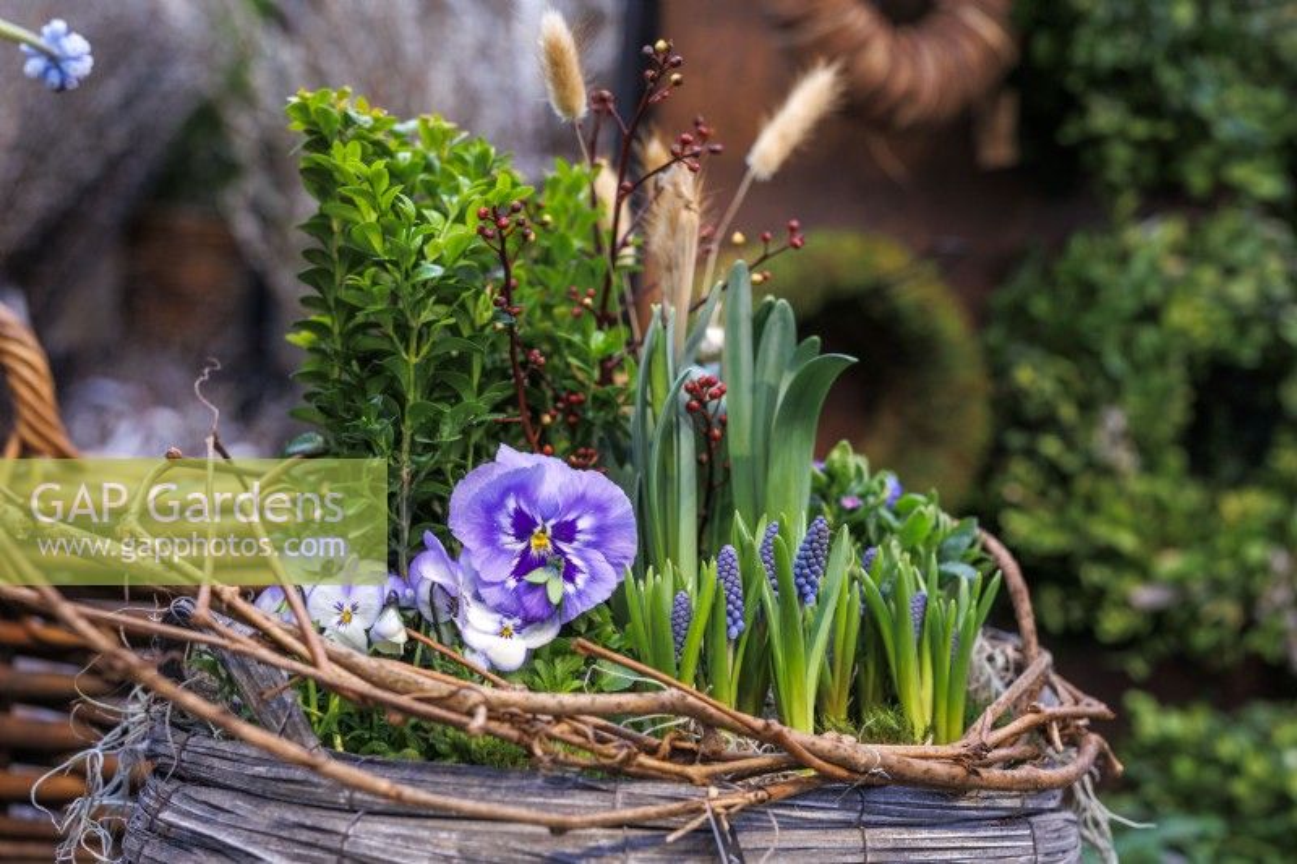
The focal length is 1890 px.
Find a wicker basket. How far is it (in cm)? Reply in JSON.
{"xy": [385, 830], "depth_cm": 70.3}
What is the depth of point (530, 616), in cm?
78.4
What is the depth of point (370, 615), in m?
0.785
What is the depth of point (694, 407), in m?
0.845
